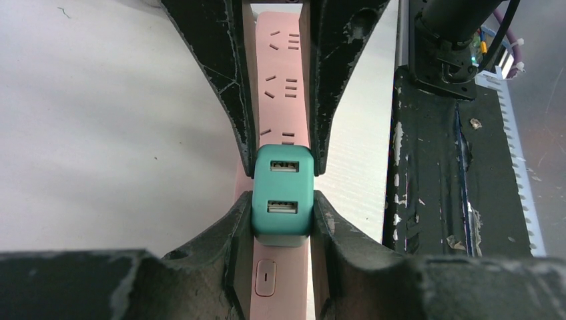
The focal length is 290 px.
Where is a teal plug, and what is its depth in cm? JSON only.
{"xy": [284, 178], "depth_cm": 12.3}
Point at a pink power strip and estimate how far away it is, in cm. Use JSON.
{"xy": [279, 263], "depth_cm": 14.6}
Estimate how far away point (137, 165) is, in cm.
20.0
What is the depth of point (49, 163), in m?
0.189
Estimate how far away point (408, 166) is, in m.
0.243
